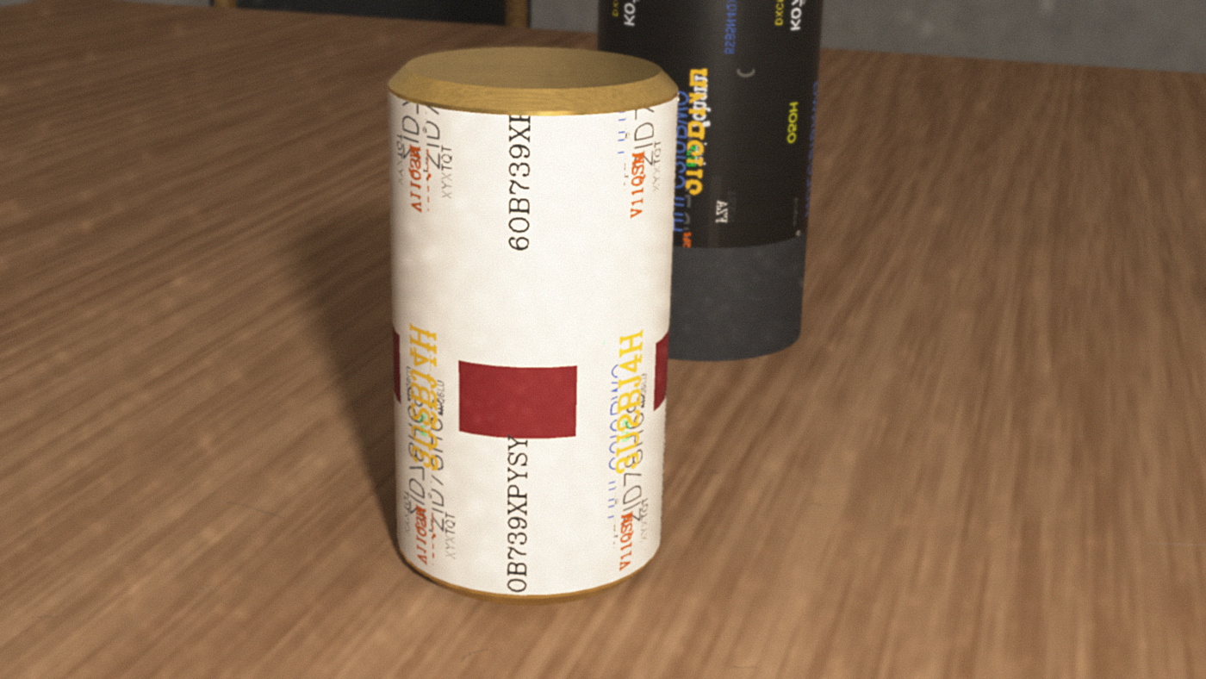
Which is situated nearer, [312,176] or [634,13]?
[634,13]

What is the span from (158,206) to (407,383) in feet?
1.275

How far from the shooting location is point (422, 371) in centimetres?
35.3

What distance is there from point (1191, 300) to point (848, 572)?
0.290 meters

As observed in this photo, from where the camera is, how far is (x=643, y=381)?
0.357 metres

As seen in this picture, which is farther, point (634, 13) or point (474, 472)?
point (634, 13)

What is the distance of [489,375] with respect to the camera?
1.126 feet

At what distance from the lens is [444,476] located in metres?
0.356

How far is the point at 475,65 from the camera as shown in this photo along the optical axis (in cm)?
35.1

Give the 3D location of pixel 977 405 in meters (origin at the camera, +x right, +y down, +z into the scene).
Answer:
(0.119, 0.021, 0.495)

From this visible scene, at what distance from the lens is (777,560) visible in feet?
1.280

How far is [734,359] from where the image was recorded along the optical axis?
530 millimetres

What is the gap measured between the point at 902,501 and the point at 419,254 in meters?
0.160

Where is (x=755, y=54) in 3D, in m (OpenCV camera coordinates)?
(0.049, -0.091, 0.496)

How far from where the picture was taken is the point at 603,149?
1.082 feet

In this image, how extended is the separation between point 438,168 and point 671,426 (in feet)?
0.535

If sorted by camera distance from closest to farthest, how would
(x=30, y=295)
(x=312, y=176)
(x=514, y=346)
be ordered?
1. (x=514, y=346)
2. (x=30, y=295)
3. (x=312, y=176)

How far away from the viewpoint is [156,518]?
15.92 inches

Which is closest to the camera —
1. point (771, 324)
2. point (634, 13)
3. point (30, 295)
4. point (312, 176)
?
point (634, 13)

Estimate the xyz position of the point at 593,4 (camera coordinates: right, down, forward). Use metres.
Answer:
(-0.021, -0.791, 3.667)

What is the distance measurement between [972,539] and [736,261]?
14.8 cm

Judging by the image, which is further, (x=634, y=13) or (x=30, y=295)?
(x=30, y=295)

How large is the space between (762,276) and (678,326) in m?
0.033
